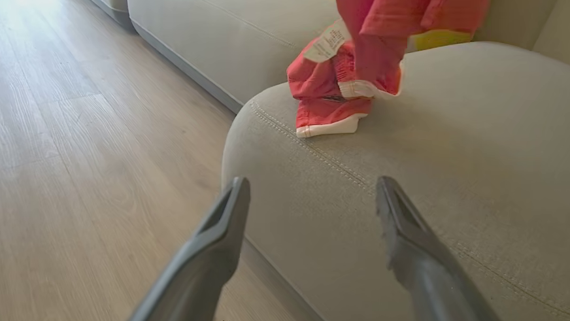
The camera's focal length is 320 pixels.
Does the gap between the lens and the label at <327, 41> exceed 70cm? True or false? false
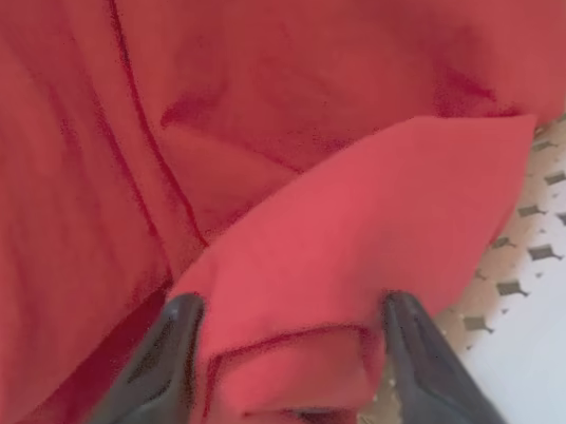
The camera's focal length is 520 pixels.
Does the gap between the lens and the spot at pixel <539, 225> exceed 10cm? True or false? true
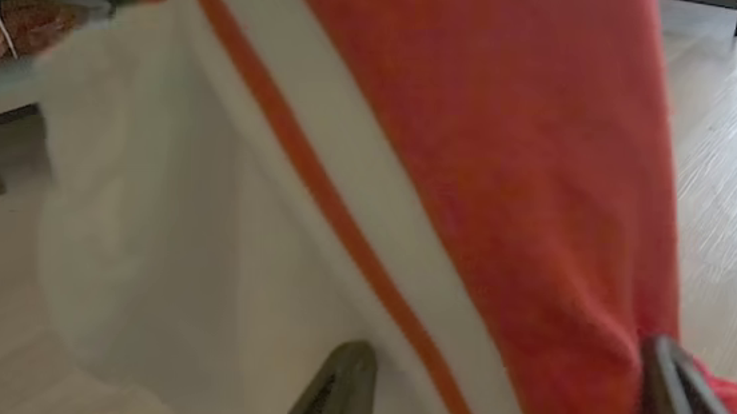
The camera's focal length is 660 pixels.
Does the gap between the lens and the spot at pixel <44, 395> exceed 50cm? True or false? true
